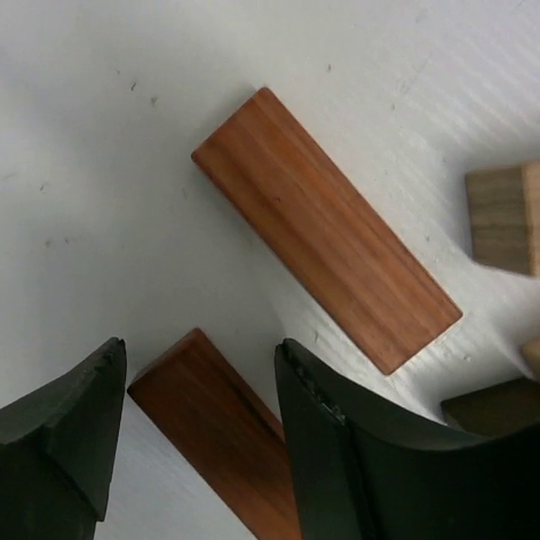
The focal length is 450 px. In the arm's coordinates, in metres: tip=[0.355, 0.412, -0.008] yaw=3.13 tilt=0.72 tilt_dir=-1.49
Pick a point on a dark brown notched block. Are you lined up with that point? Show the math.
Dark brown notched block: pixel (264, 163)
Going straight down, the gripper lands at: (199, 348)
Gap right in the image ≈ 0.020 m
Gap up in the image ≈ 0.058 m
Image right, in the arm's axes = (cos(yaw), sin(yaw)) = (cos(3.13), sin(3.13)) = (-1.000, 0.012)
Image up, in the arm's axes = (-sin(yaw), cos(yaw)) = (-0.012, -1.000)
Move = gap right × image right + gap up × image up = 0.020 × (-1.000, 0.012) + 0.058 × (-0.012, -1.000) = (-0.021, -0.058) m
New position = tip + move = (0.355, 0.412) + (-0.021, -0.058) = (0.334, 0.354) m
Length of the move = √((-0.021)² + (-0.058)²) = 0.062 m
Lined up (within 0.02 m)? 0.062 ≥ 0.02, so no
